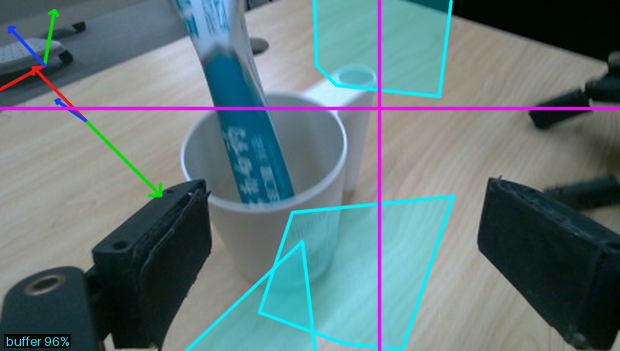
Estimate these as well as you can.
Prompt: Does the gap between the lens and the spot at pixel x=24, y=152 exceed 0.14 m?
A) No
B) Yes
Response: B) Yes

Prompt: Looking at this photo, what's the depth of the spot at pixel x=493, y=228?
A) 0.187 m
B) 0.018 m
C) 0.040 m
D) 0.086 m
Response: D) 0.086 m

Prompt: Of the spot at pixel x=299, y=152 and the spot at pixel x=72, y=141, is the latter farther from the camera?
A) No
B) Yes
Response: B) Yes

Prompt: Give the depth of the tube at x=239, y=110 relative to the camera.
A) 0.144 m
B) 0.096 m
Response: A) 0.144 m

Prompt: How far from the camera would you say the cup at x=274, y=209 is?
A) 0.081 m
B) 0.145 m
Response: B) 0.145 m

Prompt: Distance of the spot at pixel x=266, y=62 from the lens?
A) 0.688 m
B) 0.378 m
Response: B) 0.378 m

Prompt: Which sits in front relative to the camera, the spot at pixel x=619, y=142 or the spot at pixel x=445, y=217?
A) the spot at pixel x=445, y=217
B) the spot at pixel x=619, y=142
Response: A) the spot at pixel x=445, y=217

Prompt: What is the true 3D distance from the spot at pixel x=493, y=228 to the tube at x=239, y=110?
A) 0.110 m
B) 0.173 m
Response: A) 0.110 m

